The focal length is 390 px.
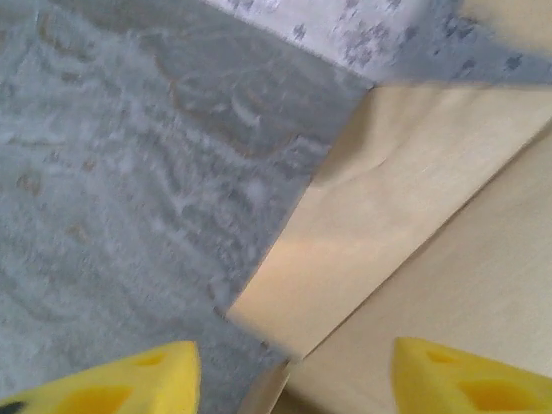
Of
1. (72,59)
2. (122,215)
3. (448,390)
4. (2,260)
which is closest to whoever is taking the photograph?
(448,390)

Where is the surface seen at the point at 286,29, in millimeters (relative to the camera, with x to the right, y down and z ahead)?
(10, -162, 359)

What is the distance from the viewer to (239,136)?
30.2 cm

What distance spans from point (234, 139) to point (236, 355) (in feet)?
0.509

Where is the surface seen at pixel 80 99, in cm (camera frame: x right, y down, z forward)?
(-13.5, -7.4, 27.4)

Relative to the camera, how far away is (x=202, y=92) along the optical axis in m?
0.310

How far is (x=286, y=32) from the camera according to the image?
361 millimetres

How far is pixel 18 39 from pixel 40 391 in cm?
29.5

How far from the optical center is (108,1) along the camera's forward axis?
32.1 centimetres

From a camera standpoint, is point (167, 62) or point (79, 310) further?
point (167, 62)

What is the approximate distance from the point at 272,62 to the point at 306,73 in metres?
0.032

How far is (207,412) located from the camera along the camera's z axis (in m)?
0.213

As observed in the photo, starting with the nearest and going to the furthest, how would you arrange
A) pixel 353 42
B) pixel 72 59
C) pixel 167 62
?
1. pixel 72 59
2. pixel 167 62
3. pixel 353 42

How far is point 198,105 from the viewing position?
0.303 metres

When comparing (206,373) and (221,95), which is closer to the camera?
(206,373)

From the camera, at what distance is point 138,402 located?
0.064 metres

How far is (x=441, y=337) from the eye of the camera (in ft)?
0.539

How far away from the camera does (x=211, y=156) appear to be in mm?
286

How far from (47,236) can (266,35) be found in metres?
0.252

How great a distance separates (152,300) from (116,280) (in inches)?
0.93

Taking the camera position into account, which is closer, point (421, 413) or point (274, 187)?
point (421, 413)

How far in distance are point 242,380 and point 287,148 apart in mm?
172

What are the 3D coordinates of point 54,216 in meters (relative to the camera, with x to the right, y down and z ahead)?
(-0.131, 0.006, 0.234)
